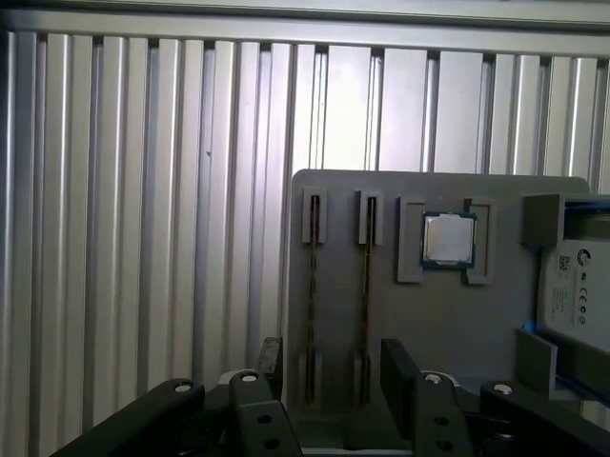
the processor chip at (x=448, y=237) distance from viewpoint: 0.247 m
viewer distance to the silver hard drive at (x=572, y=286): 0.223 m
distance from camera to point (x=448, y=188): 0.257 m
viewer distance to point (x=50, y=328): 0.271 m
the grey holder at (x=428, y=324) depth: 0.262 m
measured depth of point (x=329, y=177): 0.258 m
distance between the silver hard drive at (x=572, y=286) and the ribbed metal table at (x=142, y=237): 0.281 m
